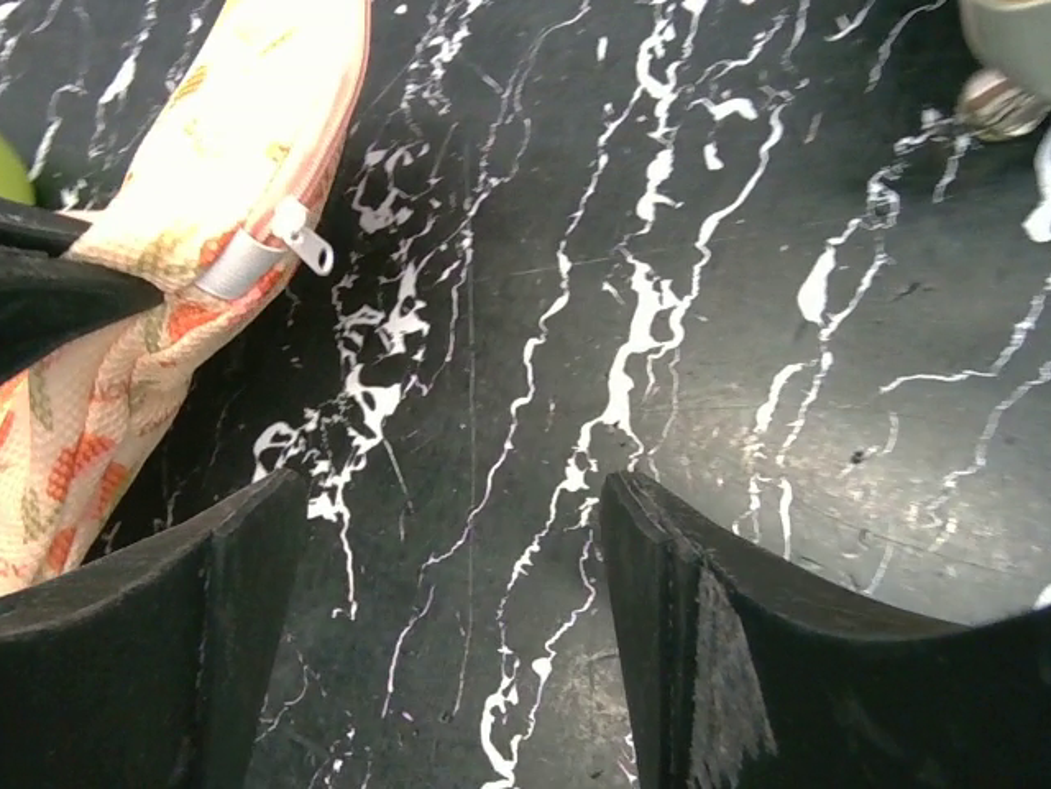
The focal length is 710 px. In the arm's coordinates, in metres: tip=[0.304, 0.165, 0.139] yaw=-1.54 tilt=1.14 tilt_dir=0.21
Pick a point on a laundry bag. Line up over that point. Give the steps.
Laundry bag: pixel (171, 212)
Where the gripper would land: (579, 518)
Error right in the image ≈ -0.065 m
Error up in the image ≈ 0.065 m
Image right, in the arm's axes = (cos(yaw), sin(yaw)) = (cos(-1.54), sin(-1.54)) = (0.031, -1.000)
Image up, in the arm's axes = (-sin(yaw), cos(yaw)) = (1.000, 0.031)
Move = error right × image right + error up × image up = -0.065 × (0.031, -1.000) + 0.065 × (1.000, 0.031) = (0.063, 0.067) m
New position = tip + move = (0.304, 0.165) + (0.063, 0.067) = (0.367, 0.232) m
Length of the move = √(0.063² + 0.067²) = 0.092 m
Lined up already (within 0.02 m)? 0.092 ≥ 0.02, so no
